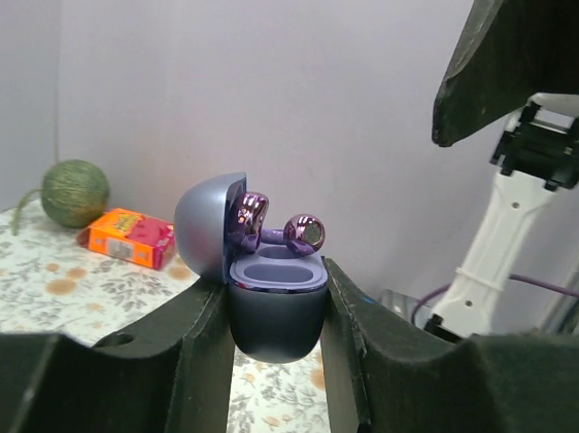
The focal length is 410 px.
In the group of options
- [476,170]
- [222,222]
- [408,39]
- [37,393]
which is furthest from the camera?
[476,170]

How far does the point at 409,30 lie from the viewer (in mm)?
635

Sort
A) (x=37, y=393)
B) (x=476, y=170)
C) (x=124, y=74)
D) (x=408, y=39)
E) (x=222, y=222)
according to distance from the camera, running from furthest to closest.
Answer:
(x=124, y=74) → (x=476, y=170) → (x=408, y=39) → (x=222, y=222) → (x=37, y=393)

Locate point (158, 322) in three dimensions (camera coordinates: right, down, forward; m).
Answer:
(-0.028, 0.022, 0.085)

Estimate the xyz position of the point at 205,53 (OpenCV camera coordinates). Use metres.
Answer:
(-0.150, -0.291, 0.718)

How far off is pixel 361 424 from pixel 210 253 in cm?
5.2

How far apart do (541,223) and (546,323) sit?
0.614ft

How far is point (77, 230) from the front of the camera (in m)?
0.74

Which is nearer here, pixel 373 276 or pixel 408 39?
pixel 408 39

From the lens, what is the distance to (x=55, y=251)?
2.175 ft

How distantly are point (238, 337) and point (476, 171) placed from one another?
671 mm

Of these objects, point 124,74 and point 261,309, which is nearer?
point 261,309

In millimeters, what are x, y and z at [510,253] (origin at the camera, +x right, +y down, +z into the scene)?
(240, 40, 440)

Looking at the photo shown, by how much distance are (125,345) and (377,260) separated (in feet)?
2.42

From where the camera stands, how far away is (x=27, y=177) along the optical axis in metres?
0.80

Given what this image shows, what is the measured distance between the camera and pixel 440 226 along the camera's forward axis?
0.73 meters

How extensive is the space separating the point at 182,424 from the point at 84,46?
0.87 m

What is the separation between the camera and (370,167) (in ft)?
2.37

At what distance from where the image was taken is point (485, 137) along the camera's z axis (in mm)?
663

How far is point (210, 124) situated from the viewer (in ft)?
2.49

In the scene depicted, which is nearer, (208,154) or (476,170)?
(476,170)

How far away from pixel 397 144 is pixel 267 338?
64.2cm

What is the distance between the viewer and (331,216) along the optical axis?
0.77 meters
